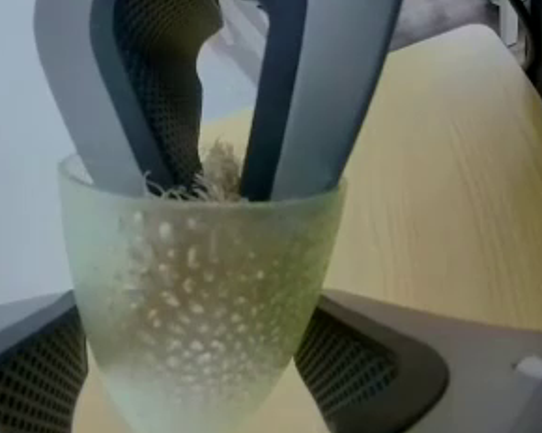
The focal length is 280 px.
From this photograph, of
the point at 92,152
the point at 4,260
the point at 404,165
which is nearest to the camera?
the point at 92,152

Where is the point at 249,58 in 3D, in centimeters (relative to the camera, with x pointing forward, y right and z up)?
(95.0, -5.6, 58.2)

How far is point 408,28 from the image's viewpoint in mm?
1247

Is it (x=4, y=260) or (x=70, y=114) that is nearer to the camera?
(x=70, y=114)

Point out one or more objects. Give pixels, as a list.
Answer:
- translucent pale-green cup (200, 303)

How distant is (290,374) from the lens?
0.740 feet

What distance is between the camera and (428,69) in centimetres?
27.0

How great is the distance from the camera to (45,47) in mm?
62

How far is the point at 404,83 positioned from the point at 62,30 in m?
0.314

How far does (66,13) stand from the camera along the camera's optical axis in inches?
2.23

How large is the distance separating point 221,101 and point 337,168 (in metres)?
0.845

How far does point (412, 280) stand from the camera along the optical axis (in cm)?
22.0

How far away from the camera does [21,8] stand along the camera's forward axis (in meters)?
0.281

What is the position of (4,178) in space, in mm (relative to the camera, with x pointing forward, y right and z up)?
(296, -385, 38)

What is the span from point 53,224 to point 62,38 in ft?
1.394

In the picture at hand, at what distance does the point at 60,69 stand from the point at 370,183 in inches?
10.00

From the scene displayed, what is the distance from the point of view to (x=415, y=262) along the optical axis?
0.223 m

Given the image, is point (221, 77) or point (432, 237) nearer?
point (432, 237)
